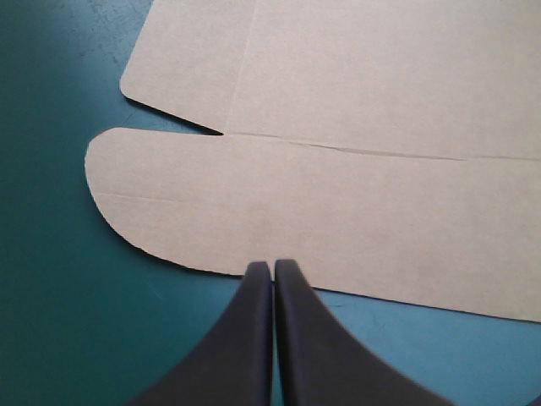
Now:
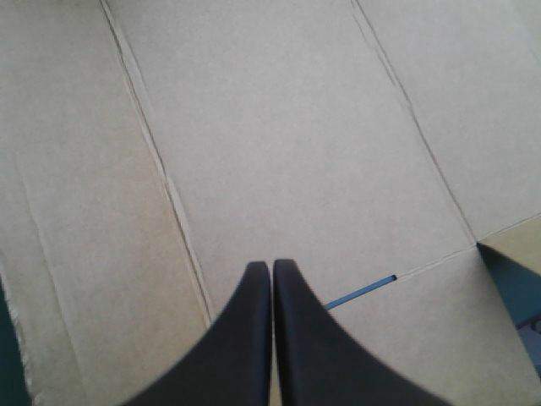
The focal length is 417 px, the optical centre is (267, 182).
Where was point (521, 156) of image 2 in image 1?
out of view
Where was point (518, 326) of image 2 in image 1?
out of view
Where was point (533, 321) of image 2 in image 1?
out of view
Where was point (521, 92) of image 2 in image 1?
out of view
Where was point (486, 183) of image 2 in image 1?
out of view
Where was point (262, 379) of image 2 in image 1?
on the gripper
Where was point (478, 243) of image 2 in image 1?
out of view
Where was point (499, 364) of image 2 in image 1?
out of view
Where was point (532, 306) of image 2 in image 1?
out of view
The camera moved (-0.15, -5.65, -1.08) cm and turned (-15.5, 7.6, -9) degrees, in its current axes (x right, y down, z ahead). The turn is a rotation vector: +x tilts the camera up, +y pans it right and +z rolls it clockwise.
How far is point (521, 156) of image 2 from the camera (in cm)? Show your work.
Same point in image 1: out of view, so can't triangulate
Estimated depth ≈ 32.0 cm
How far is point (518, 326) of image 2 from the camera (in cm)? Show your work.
Same point in image 1: out of view, so can't triangulate
Estimated depth ≈ 29.2 cm
